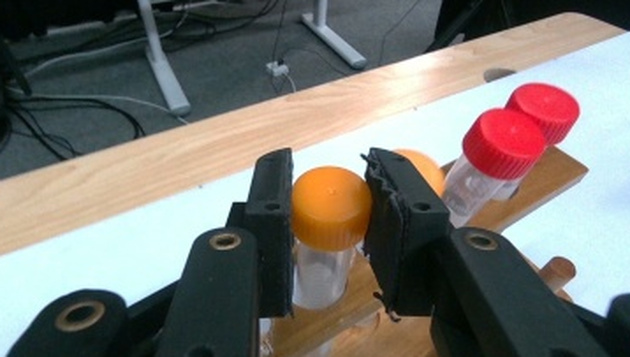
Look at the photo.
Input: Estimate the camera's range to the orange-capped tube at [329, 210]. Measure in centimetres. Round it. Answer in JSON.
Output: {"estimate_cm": 9}
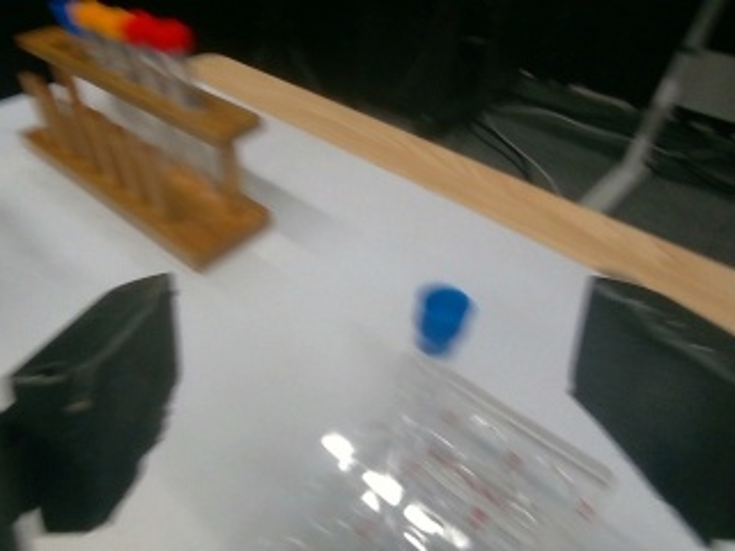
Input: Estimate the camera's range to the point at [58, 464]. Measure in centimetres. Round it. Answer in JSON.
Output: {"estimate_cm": 6}
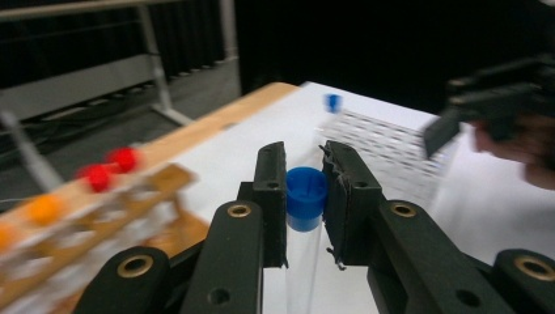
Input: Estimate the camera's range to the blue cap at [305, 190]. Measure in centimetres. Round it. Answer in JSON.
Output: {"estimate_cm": 10}
